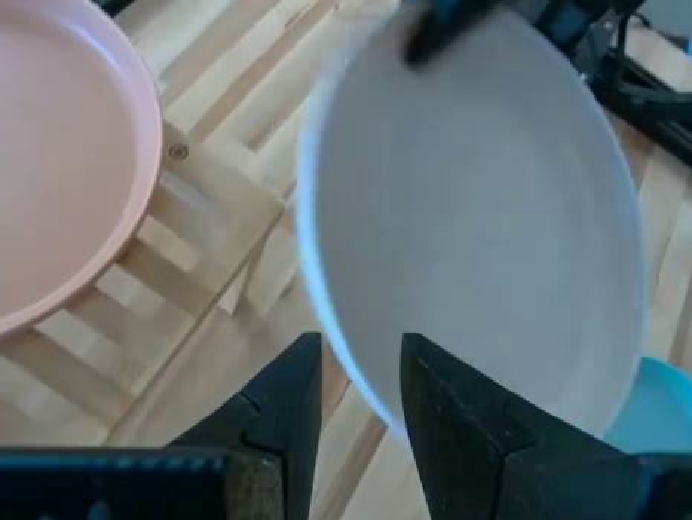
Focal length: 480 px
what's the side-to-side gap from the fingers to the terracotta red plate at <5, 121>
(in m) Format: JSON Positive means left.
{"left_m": 0.153}
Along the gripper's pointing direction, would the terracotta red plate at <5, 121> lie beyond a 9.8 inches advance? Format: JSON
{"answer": false}
